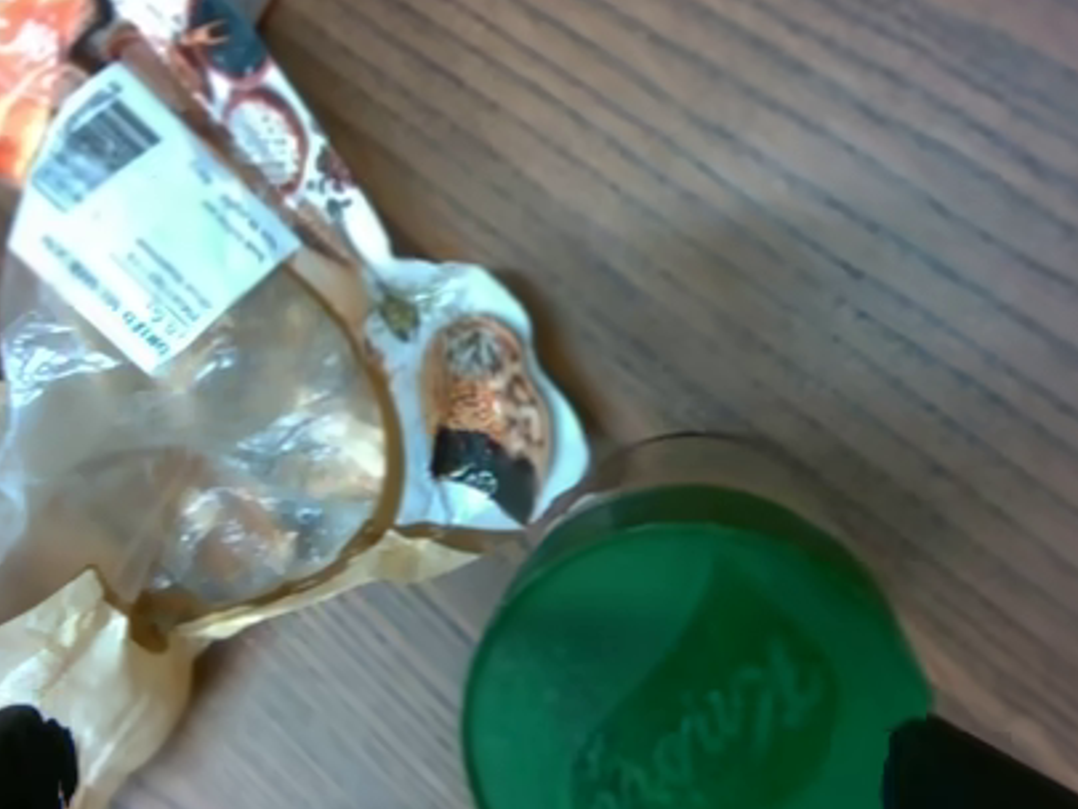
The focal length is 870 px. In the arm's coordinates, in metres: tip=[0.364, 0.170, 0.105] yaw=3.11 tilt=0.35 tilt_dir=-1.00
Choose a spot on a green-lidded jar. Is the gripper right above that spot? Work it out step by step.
Green-lidded jar: at (693, 698)
Where the gripper would land: (533, 660)
Error right in the picture ~ 0.022 m
Error up in the picture ~ -0.003 m
Picture right, in the arm's axes = (cos(yaw), sin(yaw)) = (cos(3.11), sin(3.11)) = (-1.000, 0.032)
Picture up, in the arm's axes = (-sin(yaw), cos(yaw)) = (-0.032, -1.000)
Move = error right * picture right + error up * picture up = 0.022 * (-1.000, 0.032) + (-0.003) * (-0.032, -1.000) = (-0.022, 0.004) m
Goal = tip + move = (0.364, 0.170) + (-0.022, 0.004) = (0.342, 0.174) m
Distance to move = sqrt((-0.022)**2 + 0.004**2) = 0.022 m
Lined up (within 0.02 m)? 0.022 >= 0.02, so no
